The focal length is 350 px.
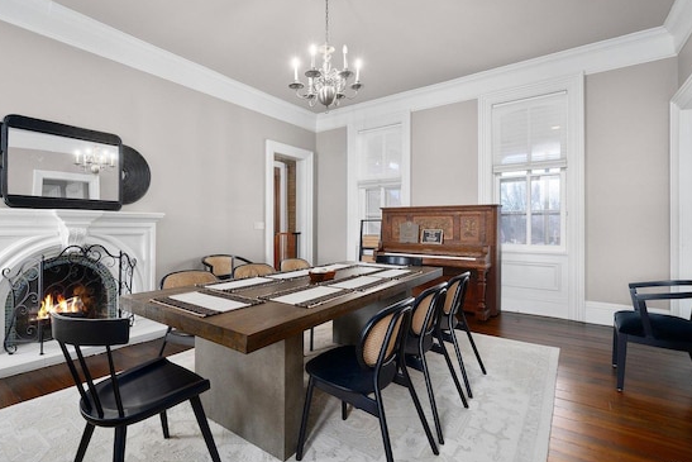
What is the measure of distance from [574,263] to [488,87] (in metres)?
2.44

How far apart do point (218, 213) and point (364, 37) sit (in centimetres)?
270

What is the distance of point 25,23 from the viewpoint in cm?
282

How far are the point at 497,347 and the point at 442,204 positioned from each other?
2285mm

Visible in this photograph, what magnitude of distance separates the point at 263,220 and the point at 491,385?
143 inches

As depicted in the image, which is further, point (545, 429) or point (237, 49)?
point (237, 49)

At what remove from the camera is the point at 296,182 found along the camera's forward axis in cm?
620

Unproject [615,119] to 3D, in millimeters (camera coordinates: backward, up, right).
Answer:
(-4078, 1230, 2959)

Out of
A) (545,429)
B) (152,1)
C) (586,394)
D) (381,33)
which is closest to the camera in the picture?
(545,429)

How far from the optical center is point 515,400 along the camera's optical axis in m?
2.35

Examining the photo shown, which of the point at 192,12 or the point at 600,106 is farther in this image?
the point at 600,106

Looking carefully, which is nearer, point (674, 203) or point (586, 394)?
point (586, 394)

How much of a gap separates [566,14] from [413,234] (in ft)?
9.14

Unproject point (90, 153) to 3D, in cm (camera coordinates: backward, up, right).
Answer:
(-322, 74, -246)

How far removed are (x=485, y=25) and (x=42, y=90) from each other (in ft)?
13.7

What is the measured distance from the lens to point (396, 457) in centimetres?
175

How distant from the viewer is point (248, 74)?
14.5 feet

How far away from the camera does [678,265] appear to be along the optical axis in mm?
3695

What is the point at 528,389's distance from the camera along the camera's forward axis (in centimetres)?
252

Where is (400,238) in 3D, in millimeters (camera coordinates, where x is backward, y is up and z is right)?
(-4994, -108, 746)

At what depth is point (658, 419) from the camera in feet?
7.15

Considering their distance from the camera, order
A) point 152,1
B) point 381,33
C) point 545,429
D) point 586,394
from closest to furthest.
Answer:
point 545,429
point 586,394
point 152,1
point 381,33

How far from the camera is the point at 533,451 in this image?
184cm
